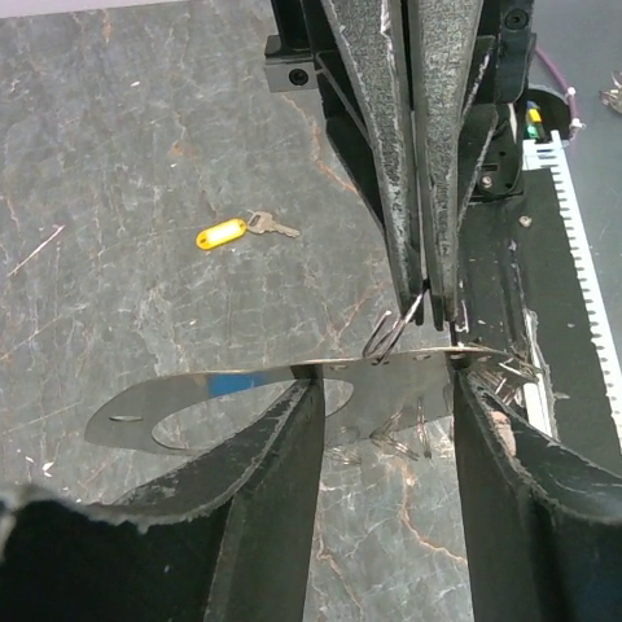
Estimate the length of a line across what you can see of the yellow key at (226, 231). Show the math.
Real size ≈ 4.9 cm
Edge pixels: (198, 243), (246, 224)
Size in the image = √((246 − 198)² + (243 − 224)²) = 52 px
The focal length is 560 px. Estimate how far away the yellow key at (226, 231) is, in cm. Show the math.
Depth = focal length × real size / size in the image = 560 × 4.9 / 52 = 52.8 cm
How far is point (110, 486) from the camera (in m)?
0.430
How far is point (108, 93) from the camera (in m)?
0.635
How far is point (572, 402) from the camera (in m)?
0.438
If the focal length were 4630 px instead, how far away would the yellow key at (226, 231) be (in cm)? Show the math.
Depth = focal length × real size / size in the image = 4630 × 4.9 / 52 = 436.3 cm
